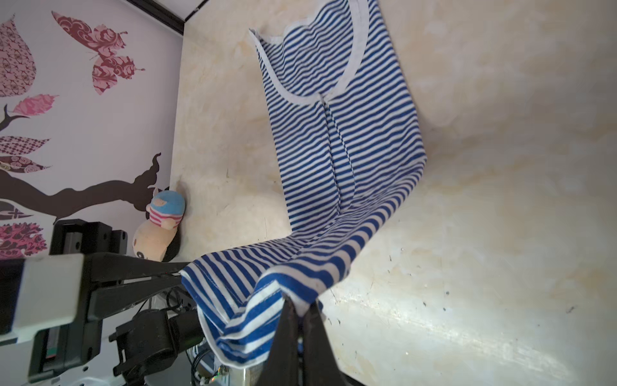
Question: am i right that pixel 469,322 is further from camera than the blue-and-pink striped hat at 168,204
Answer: Nope

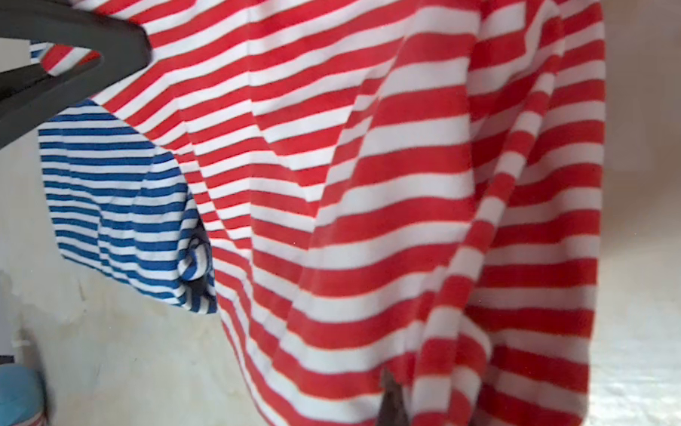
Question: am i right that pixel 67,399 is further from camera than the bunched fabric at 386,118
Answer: Yep

